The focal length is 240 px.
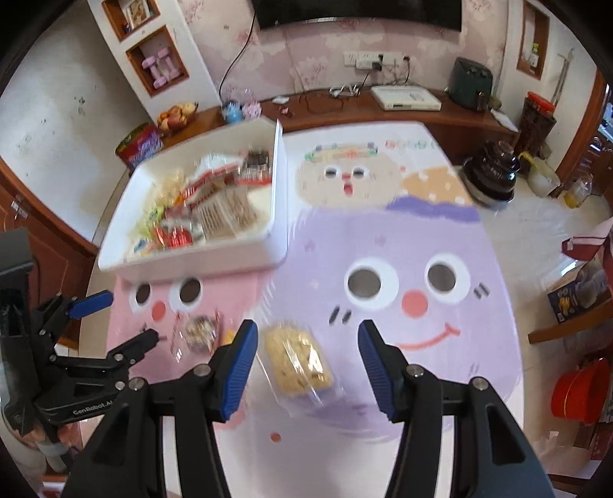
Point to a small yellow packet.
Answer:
[228, 337]

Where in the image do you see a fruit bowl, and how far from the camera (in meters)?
(174, 116), 0.853 meters

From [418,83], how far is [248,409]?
161.5cm

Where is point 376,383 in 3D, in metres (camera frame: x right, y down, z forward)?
(0.028, 0.049, 0.085)

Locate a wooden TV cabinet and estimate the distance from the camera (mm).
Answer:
(345, 111), 925 mm

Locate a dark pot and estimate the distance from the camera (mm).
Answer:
(490, 172), 846 mm

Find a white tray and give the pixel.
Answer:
(279, 199)

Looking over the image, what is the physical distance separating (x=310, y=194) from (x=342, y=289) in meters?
0.154

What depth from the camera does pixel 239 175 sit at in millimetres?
341

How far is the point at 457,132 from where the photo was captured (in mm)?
884

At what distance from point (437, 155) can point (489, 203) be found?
0.971 metres

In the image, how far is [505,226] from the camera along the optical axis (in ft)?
2.978

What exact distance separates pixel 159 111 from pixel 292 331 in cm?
146.3

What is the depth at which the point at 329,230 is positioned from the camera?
307mm

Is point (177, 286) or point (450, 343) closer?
point (450, 343)

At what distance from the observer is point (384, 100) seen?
87.2 cm

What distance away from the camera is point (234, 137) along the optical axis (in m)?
0.348

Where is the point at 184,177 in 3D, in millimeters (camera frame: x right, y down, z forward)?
(-248, -175, 404)

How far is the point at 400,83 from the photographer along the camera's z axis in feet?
3.196

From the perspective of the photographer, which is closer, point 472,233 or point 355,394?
point 355,394

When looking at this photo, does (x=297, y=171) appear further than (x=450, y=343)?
Yes

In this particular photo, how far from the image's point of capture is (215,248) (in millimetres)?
231
